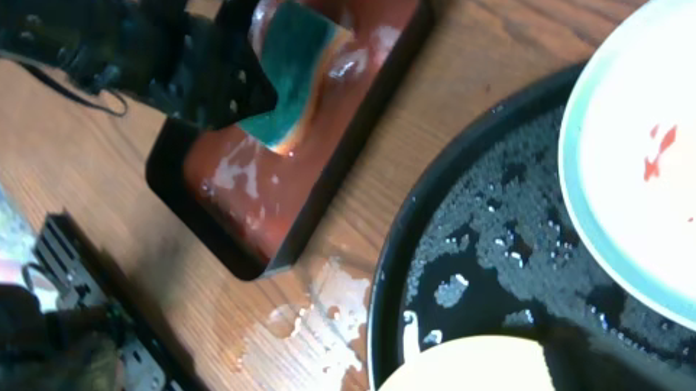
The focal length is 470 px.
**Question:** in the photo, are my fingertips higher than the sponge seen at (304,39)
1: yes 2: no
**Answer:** 2

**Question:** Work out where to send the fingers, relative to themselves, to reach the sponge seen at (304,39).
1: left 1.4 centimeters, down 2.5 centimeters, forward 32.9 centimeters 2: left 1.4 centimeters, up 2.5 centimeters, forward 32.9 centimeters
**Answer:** 2

